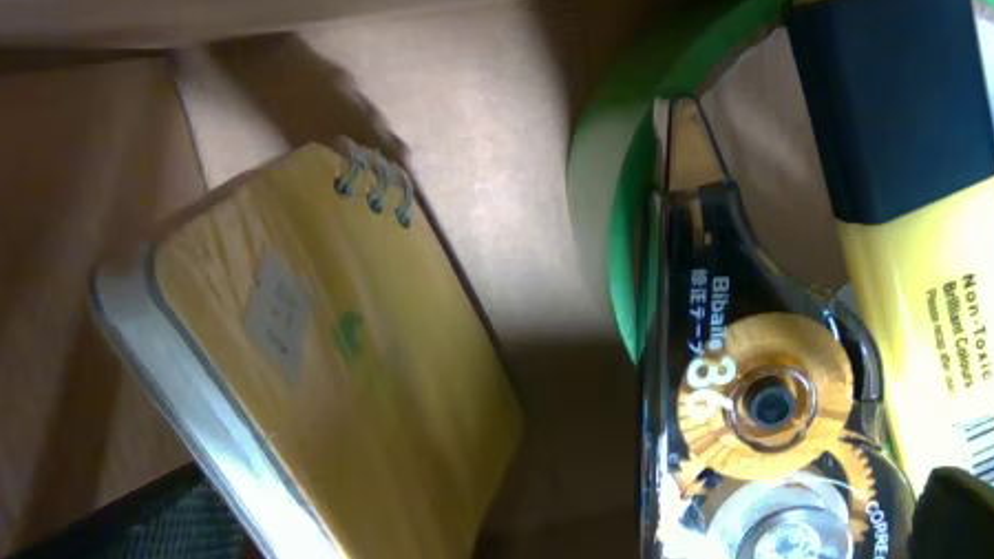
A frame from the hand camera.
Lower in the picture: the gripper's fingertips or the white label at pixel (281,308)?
the gripper's fingertips

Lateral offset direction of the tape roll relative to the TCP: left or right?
right

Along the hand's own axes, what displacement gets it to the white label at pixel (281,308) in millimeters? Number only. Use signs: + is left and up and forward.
37, 24, 11

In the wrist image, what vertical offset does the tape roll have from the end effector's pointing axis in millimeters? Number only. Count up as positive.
52

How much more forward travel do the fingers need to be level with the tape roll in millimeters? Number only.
33

